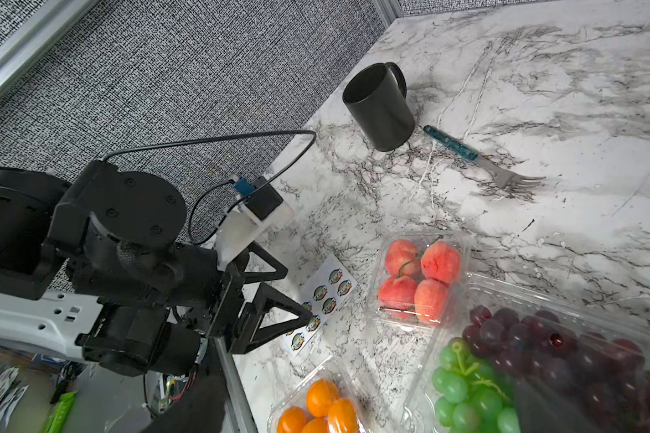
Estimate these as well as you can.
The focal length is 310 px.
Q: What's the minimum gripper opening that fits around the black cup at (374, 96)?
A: 9.0 centimeters
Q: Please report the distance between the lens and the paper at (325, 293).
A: 42.4 centimeters
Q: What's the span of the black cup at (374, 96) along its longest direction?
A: 12.6 centimeters
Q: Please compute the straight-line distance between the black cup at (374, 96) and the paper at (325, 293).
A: 26.8 centimeters
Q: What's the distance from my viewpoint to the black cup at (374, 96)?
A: 43.5 centimeters
